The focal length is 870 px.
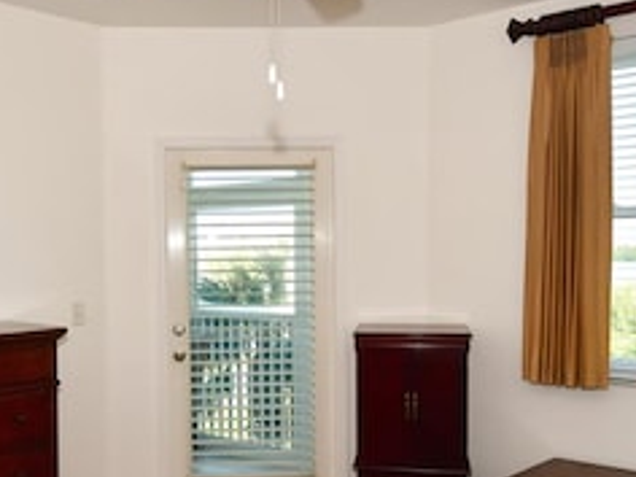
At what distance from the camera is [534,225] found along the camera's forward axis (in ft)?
13.1

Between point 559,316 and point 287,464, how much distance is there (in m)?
1.53

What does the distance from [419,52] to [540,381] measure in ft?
5.66

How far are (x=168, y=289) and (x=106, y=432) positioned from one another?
79 cm

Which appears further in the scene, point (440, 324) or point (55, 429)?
point (440, 324)

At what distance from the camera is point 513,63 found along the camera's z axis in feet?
13.9

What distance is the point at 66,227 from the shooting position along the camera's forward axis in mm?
4118

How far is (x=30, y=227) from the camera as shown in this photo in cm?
397

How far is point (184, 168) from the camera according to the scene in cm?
437

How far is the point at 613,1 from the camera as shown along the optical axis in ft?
13.0

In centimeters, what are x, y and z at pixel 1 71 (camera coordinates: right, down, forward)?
(-142, -73, 390)

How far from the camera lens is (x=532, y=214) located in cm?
402

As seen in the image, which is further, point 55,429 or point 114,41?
point 114,41

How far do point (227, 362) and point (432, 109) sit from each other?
163cm

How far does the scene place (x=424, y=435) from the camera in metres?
3.96

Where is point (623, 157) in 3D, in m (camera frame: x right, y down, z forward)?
(1.31, -0.33, 3.95)

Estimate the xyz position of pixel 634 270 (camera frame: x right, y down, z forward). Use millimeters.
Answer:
(1366, 159, 3915)

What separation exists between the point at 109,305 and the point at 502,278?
1928 millimetres

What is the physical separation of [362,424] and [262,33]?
1952 millimetres

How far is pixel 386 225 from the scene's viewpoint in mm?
4473
